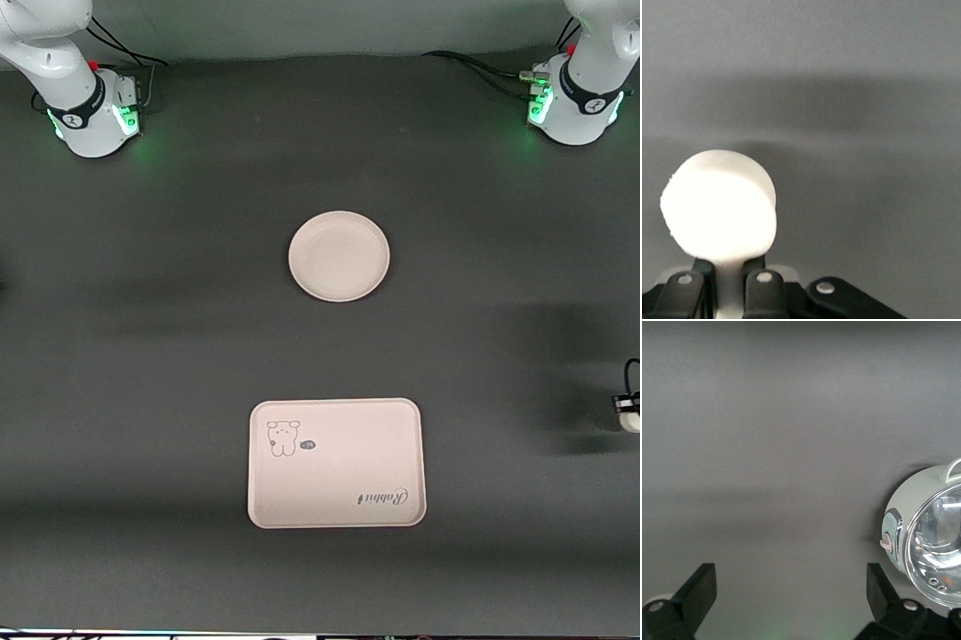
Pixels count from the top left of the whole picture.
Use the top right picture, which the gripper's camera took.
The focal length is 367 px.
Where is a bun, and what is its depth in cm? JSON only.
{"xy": [719, 215], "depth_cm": 13.2}
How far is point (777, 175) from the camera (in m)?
0.21
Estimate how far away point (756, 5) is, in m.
0.18
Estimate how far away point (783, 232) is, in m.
0.21
